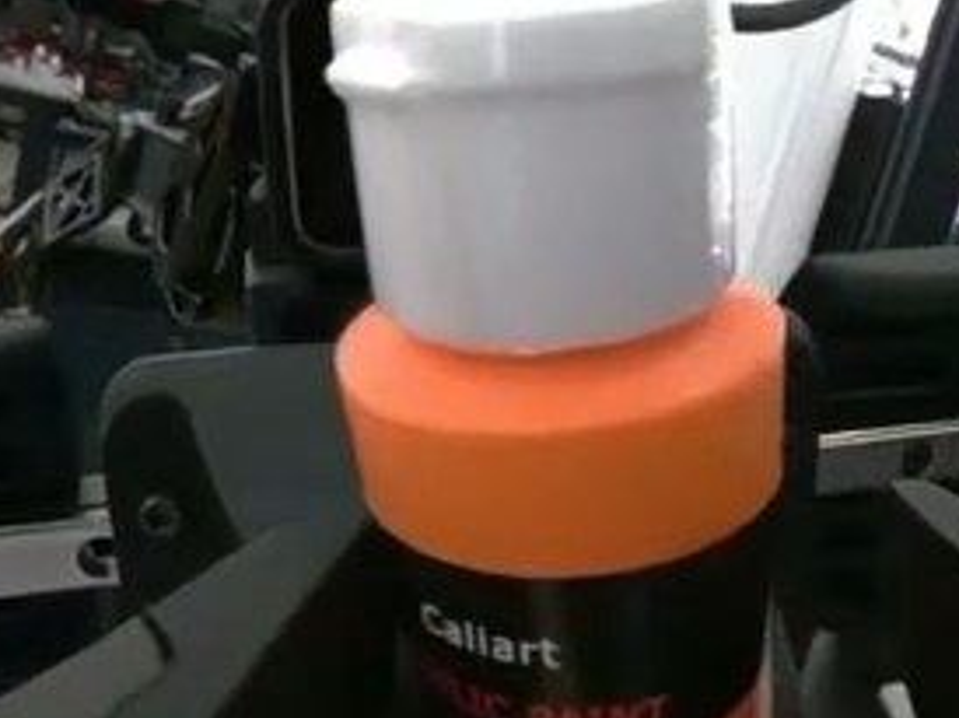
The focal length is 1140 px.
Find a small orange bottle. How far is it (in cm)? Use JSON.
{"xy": [558, 355], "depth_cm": 7.1}
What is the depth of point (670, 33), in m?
0.065
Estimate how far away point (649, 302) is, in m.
0.070
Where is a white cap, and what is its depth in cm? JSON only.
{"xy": [519, 75], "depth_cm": 6.4}
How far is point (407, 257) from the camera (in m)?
0.071
